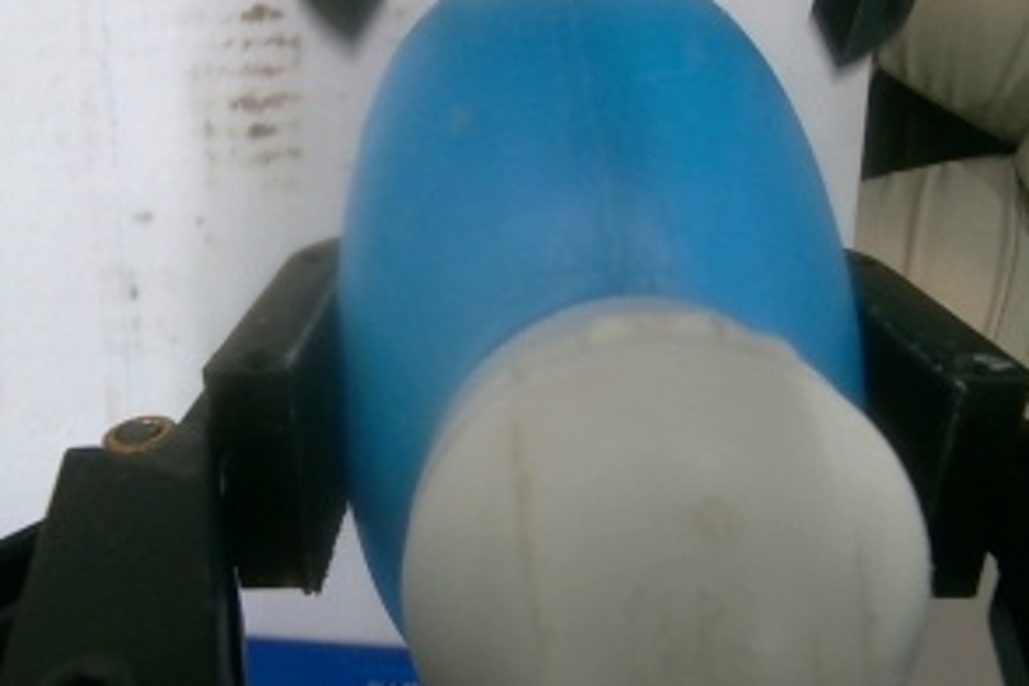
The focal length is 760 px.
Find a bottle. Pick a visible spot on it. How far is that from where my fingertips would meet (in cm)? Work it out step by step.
Where the fingertips would meet: pixel (569, 316), depth ~ 11.4 cm
Bottle: pixel (635, 502), depth ~ 5.3 cm
Forward = object depth - fingertip depth = 5.3 - 11.4 = -6.1 cm
Right of the fingertips ~ 0.0 cm
Down from the fingertips ~ 0.9 cm
Distance = sqrt(forward**2 + right**2 + down**2) = sqrt((-6.1)**2 + 0.0**2 + 0.9**2) = 6.2 cm
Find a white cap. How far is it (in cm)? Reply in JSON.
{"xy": [666, 537], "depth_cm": 5.2}
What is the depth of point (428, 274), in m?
0.077
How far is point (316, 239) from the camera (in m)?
0.307
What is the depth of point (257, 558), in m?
0.078
